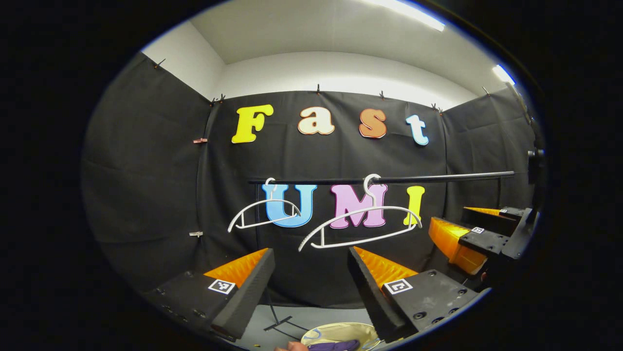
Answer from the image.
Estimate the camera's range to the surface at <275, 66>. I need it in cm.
The camera is 115.4 centimeters from the surface at <275, 66>.

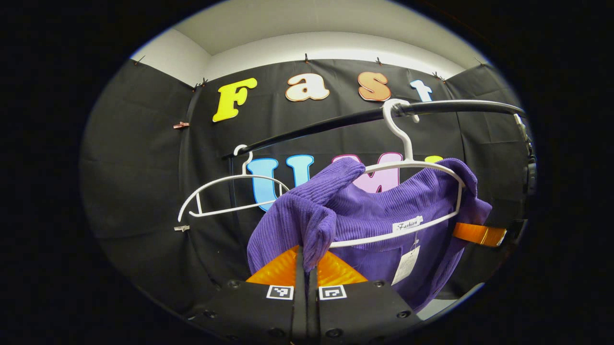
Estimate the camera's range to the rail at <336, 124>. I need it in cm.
The camera is 21.3 centimeters from the rail at <336, 124>.

